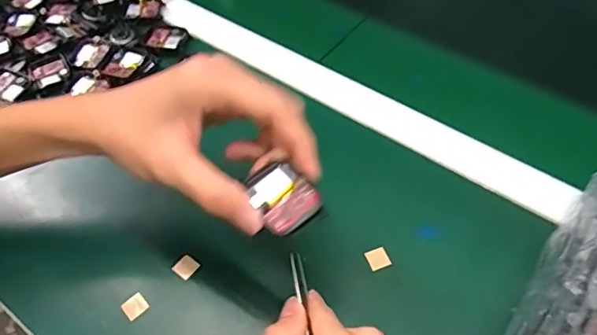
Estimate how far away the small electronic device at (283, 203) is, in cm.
29.5
